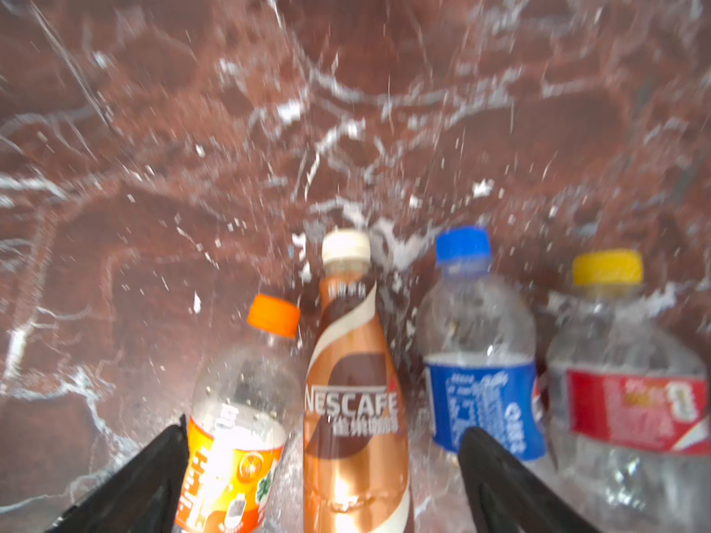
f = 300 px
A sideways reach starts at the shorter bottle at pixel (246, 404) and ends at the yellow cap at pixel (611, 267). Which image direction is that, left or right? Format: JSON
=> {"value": "right"}
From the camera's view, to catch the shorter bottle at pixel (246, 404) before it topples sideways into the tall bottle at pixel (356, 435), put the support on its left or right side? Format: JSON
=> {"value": "right"}
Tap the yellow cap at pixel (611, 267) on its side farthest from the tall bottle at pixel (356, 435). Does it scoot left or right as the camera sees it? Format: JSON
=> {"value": "left"}
